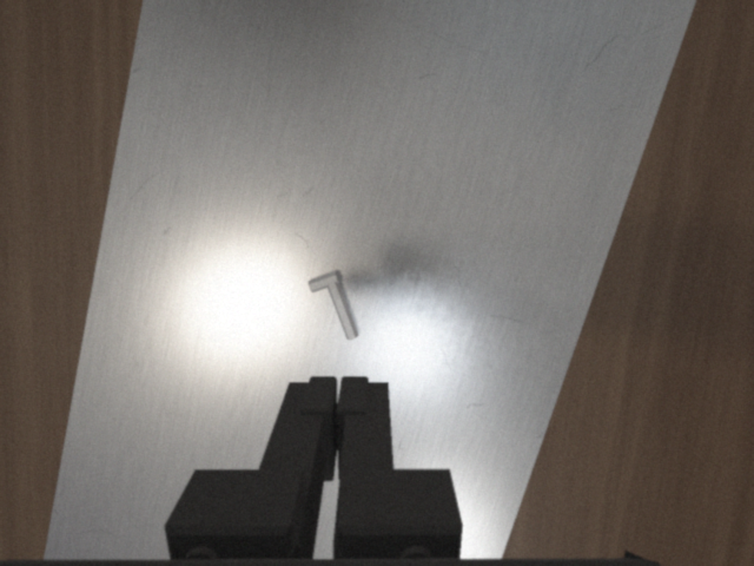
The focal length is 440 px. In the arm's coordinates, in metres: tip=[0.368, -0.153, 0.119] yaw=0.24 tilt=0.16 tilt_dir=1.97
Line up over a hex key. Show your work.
Hex key: pixel (337, 301)
Going straight down, the gripper lands at: (359, 326)
Offset right in the picture ≈ -0.011 m
Offset up in the picture ≈ 0.015 m
Picture right, in the arm's axes = (cos(yaw), sin(yaw)) = (cos(0.24), sin(0.24)) = (0.971, 0.238)
Picture up, in the arm's axes = (-sin(yaw), cos(yaw)) = (-0.238, 0.971)
Move = offset right · picture right + offset up · picture up = -0.011 · (0.971, 0.238) + 0.015 · (-0.238, 0.971) = (-0.014, 0.012) m
New position = tip + move = (0.368, -0.153) + (-0.014, 0.012) = (0.354, -0.141) m
Length of the move = √((-0.014)² + 0.012²) = 0.018 m
Lined up before moving (within 0.02 m)? 0.018 < 0.02, so yes
